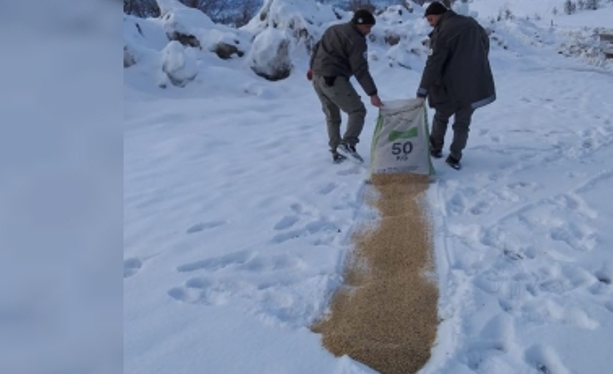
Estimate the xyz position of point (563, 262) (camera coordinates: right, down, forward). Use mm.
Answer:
(1333, 396, 2926)

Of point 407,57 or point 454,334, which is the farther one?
point 407,57

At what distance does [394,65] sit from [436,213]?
6.66m

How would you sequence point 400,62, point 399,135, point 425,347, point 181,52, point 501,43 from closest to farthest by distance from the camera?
point 425,347 → point 399,135 → point 181,52 → point 400,62 → point 501,43

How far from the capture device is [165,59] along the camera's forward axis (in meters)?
7.93

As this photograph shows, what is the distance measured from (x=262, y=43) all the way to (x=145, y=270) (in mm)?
6222

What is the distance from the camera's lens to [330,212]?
3826mm

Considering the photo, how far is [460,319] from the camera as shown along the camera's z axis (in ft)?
8.18

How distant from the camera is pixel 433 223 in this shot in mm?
3589

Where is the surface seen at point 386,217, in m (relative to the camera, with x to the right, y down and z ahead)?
(0.51, 0.19, 3.74)

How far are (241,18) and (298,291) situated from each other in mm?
16089

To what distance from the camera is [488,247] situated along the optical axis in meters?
3.18

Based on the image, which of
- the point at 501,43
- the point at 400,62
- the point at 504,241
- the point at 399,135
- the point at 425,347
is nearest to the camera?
the point at 425,347

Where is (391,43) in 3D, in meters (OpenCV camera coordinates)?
(1.65, -2.83, 11.20)

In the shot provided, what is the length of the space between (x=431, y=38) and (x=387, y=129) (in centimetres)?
82

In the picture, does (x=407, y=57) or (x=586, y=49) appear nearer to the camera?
(x=407, y=57)

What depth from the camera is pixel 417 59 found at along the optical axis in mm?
10432

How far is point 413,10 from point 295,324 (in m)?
13.2

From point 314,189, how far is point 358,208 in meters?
0.47

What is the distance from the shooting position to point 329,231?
3549mm

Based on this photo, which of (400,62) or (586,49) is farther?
(586,49)

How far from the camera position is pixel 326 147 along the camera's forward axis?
17.6 ft

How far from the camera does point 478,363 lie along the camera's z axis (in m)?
2.21
